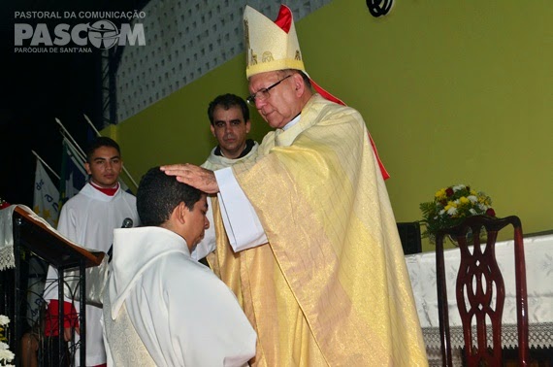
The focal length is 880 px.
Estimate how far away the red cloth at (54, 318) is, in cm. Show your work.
Opposite edges: (55, 299), (55, 336)
True size across the view ≈ 21.1 cm
Size in the image = 336 − 299 = 37 px
Distance from the camera = focal length × true size ÷ size in the image = 880 × 21.1 ÷ 37 = 501.8 cm
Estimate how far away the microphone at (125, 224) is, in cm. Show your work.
Opposite edges: (131, 218), (108, 262)
True size across the view ≈ 24.2 cm
Size in the image = √((131 − 108)² + (262 − 218)²) = 50 px
Distance from the camera = focal length × true size ÷ size in the image = 880 × 24.2 ÷ 50 = 425.9 cm
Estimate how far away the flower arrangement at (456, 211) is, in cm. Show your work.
Opposite edges: (420, 222), (488, 195)
True size across the view ≈ 34.4 cm
Size in the image = √((488 − 420)² + (222 − 195)²) = 73 px
Distance from the camera = focal length × true size ÷ size in the image = 880 × 34.4 ÷ 73 = 414.7 cm
